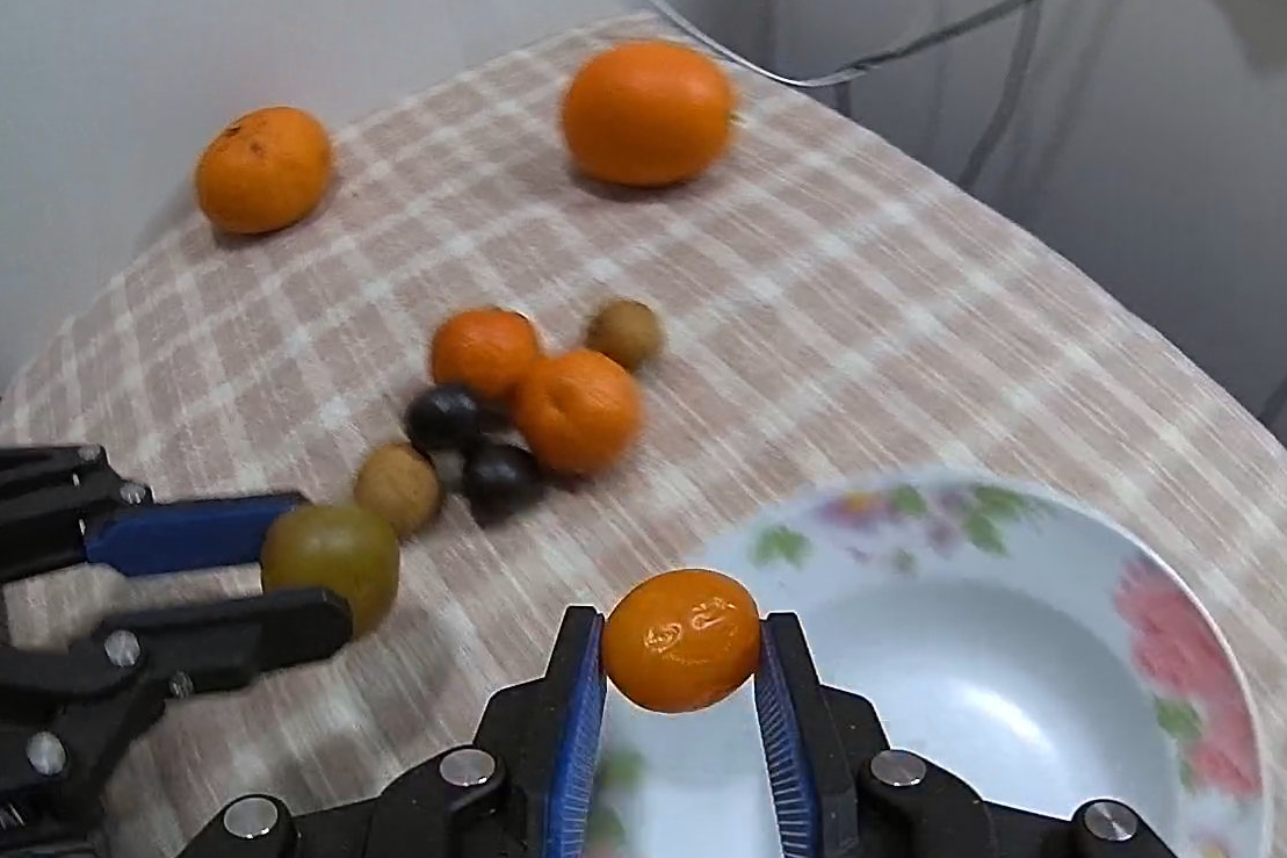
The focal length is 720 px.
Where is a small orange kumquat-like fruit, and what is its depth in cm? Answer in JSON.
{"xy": [682, 654], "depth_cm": 11.3}
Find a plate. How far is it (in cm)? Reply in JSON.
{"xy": [1191, 648], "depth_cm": 15.0}
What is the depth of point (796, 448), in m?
0.23
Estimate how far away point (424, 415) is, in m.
0.20
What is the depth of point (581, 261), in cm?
27.8
